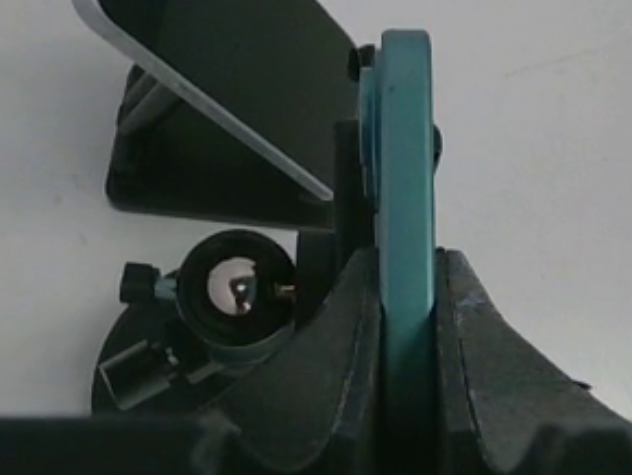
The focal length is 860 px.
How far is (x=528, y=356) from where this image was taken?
0.096 meters

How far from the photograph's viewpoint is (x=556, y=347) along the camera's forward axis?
0.375 meters

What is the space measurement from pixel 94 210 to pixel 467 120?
174mm

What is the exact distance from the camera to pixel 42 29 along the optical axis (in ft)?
1.315

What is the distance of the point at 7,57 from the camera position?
1.297ft

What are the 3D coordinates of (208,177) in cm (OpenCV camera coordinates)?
(-4.6, -2.7, 37.9)

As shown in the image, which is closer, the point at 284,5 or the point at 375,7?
the point at 284,5

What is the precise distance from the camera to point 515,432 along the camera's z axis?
7.3 centimetres

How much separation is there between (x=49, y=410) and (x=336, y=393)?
0.948 feet

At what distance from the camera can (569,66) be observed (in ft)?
1.377

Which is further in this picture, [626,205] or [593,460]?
[626,205]

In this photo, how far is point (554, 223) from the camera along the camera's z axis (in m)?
0.393

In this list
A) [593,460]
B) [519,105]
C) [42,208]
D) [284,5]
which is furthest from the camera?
[519,105]

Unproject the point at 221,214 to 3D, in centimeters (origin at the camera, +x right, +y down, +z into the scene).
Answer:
(-4.0, -1.0, 37.4)

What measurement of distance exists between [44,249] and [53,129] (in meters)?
0.055

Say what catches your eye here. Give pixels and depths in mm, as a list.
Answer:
- small black wedge stand (181, 168): 379 mm
- phone (406, 157): 119 mm

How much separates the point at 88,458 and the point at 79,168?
0.361 meters

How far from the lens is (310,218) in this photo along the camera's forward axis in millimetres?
376
